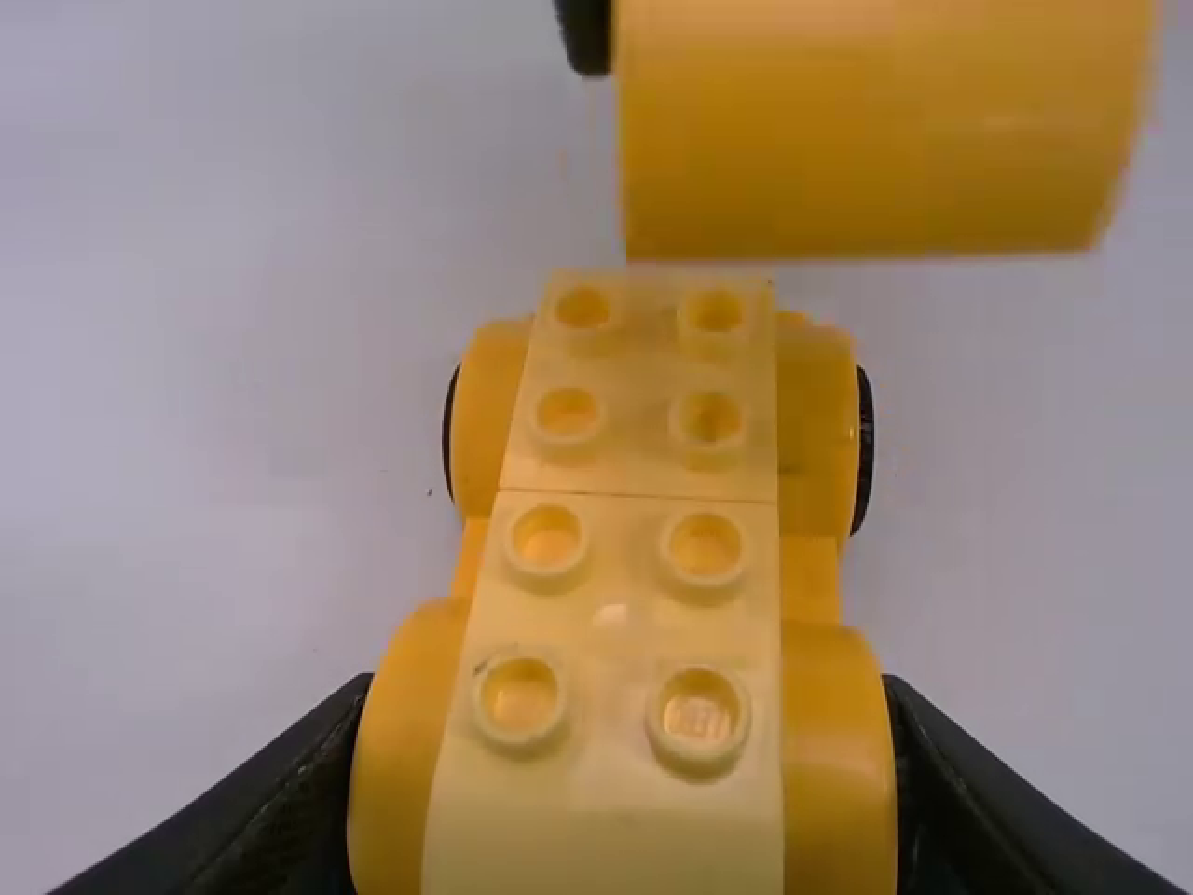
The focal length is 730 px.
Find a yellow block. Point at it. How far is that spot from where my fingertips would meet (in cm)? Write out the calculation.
Where the fingertips would meet: at (616, 718), depth ≈ 9.5 cm
Yellow block: at (793, 125), depth ≈ 4.5 cm
Forward = object depth - fingertip depth = 4.5 - 9.5 = -5.0 cm
Right of the fingertips ≈ 1.1 cm
Down from the fingertips ≈ -5.5 cm
Straight-line distance = sqrt(forward^2 + right^2 + down^2) = sqrt((-5.0)^2 + 1.1^2 + (-5.5)^2) = 7.5 cm
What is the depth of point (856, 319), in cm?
14.3
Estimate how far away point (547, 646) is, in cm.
7.2
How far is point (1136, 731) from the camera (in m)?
0.100
